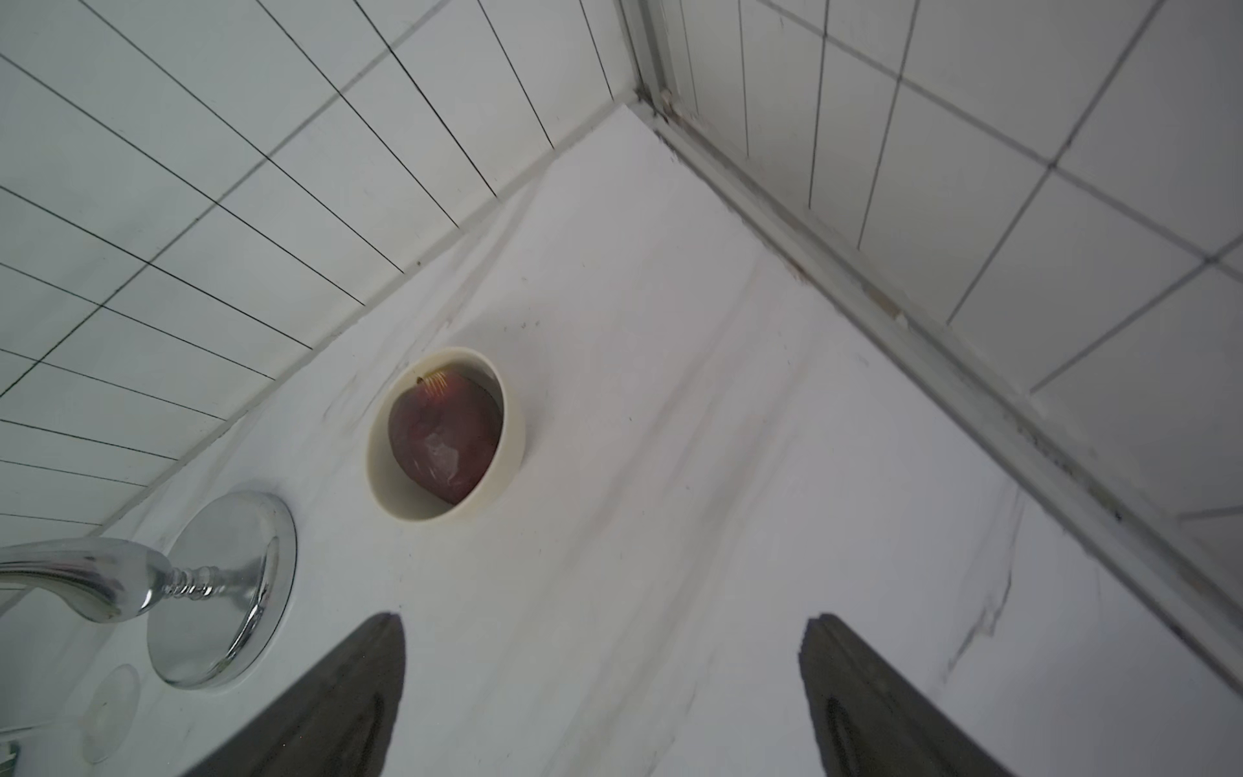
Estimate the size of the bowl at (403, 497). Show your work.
Physical size ≈ 10.6 cm
Edges: (430, 353), (455, 515)
Size in pixels = sqrt((455 - 430)^2 + (515 - 353)^2) = 164 px
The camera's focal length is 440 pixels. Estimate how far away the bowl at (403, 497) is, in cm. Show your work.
Depth = focal length * physical size / size in pixels = 440 * 10.6 / 164 = 28.4 cm
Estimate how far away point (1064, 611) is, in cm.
20.0
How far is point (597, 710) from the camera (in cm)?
25.1
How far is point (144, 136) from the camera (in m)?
0.313
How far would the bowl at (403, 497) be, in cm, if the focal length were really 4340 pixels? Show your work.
Depth = focal length * physical size / size in pixels = 4340 * 10.6 / 164 = 280.5 cm
